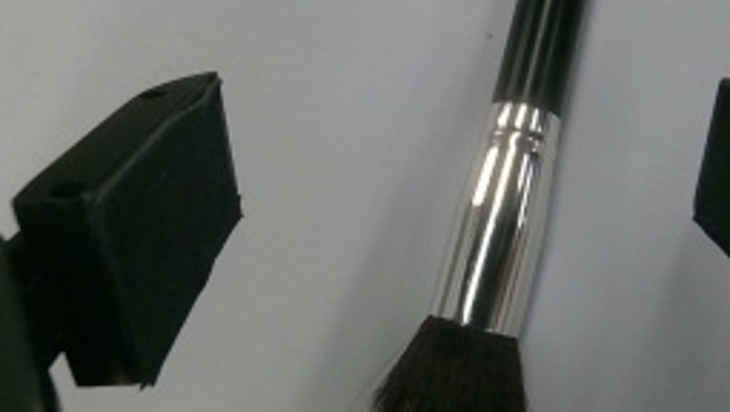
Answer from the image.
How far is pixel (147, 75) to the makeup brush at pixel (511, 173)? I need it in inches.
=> roughly 4.3 in
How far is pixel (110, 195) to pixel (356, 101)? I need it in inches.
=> roughly 3.9 in
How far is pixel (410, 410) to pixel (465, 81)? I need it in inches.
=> roughly 3.2 in
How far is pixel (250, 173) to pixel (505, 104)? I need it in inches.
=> roughly 2.8 in
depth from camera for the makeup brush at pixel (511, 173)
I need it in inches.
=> roughly 5.4 in
